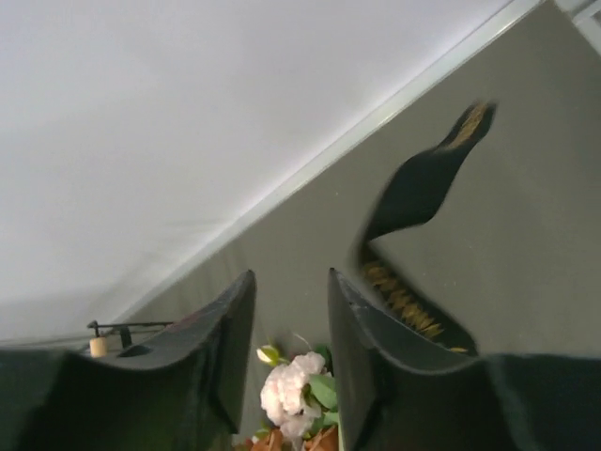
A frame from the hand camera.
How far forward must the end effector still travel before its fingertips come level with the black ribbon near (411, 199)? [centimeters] 22.0 centimeters
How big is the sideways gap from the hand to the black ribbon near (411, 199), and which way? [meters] 0.134 meters to the right
